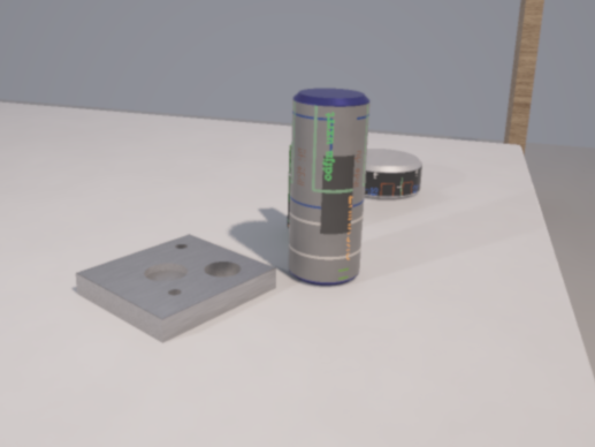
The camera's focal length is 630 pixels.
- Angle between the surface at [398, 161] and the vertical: 89 degrees
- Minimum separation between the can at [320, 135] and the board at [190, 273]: 0.7 inches
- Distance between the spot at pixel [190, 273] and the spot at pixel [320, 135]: 5.0 inches
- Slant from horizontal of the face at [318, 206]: 90 degrees
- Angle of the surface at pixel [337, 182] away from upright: 0 degrees
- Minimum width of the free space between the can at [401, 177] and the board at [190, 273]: 8.3 inches
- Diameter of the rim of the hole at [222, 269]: 1.0 inches
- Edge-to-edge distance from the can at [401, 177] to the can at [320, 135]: 6.2 inches
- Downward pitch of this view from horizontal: 20 degrees
